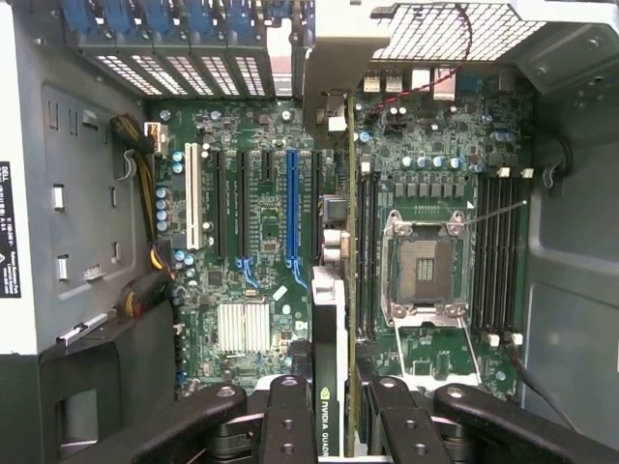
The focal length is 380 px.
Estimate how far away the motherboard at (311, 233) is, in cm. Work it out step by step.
Actual span: about 31.6 cm
Edges: (158, 232), (524, 236)
Span in pixels = sqrt((524 - 158)^2 + (236 - 232)^2) = 366 px
Depth = focal length * actual span / span in pixels = 380 * 31.6 / 366 = 32.8 cm
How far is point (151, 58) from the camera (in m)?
0.22
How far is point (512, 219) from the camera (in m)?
0.33
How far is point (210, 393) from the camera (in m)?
0.10
